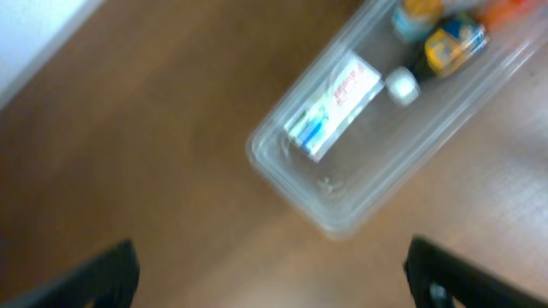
Do you need to move left to be aligned with the container located at <337, 188>?
A) No B) Yes
Answer:
A
how far away is the container located at <337, 188> from the camera in this shot
A) 183 mm B) 367 mm
Answer:
B
